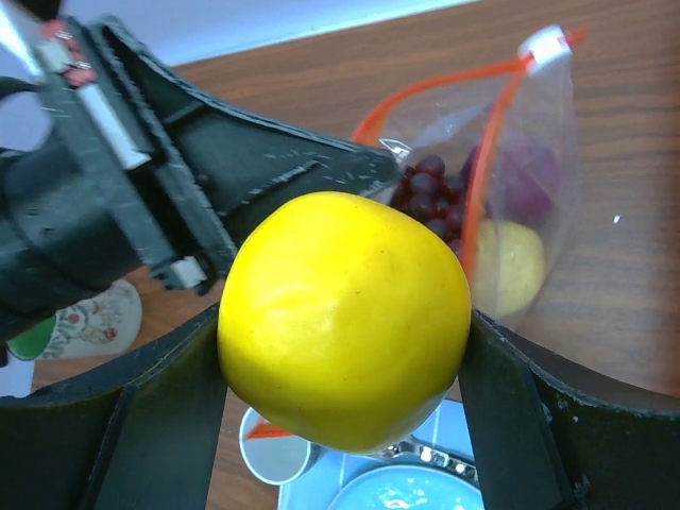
(1) How wide must the gripper open to fit around the yellow fruit at pixel (343, 329)? Tell me briefly.
Solution: Something like 0.068 m.
(2) How far does the camera sit from the yellow fruit at pixel (343, 329)? Tell me briefly.
Solution: Around 0.098 m.
